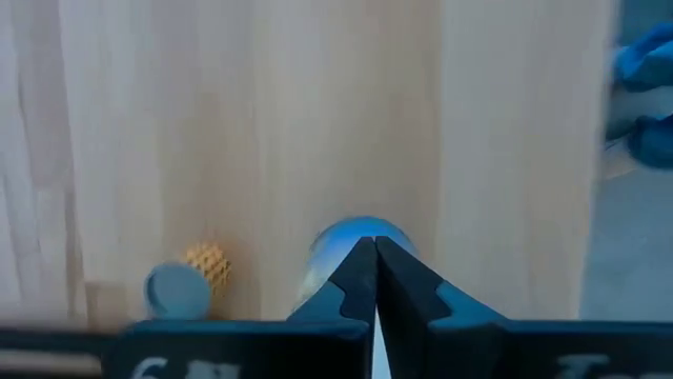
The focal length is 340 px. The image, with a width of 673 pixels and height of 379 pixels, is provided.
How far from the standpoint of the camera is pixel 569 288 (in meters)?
0.20

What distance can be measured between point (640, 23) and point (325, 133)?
1.33 m

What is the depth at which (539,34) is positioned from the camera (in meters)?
0.18

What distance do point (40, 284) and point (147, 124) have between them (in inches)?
9.03

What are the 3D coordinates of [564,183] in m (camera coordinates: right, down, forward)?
(0.130, -0.006, 0.195)

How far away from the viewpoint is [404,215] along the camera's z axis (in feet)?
0.66

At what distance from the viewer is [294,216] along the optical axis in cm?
20.5

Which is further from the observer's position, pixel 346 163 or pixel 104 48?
pixel 104 48

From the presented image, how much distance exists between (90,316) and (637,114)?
1.43 metres

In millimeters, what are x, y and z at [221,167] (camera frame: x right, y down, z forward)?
(-123, -26, 354)

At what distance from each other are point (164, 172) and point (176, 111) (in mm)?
65

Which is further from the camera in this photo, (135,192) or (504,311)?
(135,192)

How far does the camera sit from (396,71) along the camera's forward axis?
0.620 feet

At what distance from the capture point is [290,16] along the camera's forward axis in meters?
0.19

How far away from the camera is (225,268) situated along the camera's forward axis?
35.7 centimetres

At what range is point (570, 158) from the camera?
0.19 metres

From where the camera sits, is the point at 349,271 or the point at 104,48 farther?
the point at 104,48
